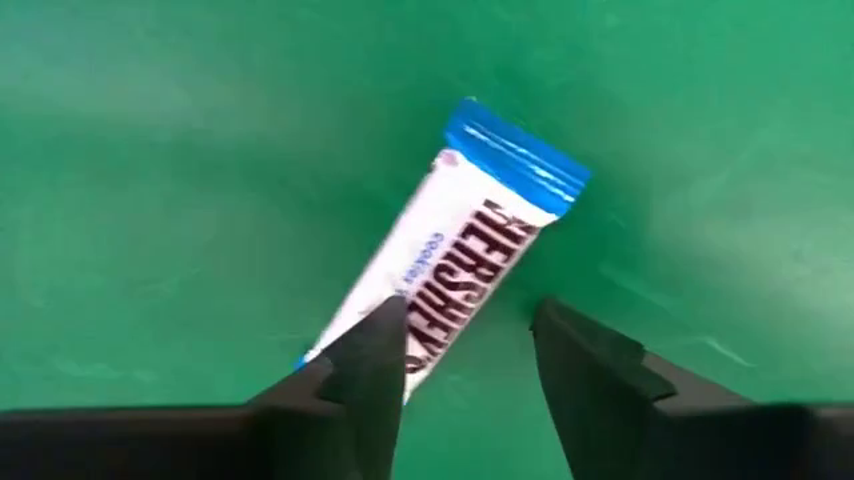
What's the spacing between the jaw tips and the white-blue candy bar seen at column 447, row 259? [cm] 2.0 cm
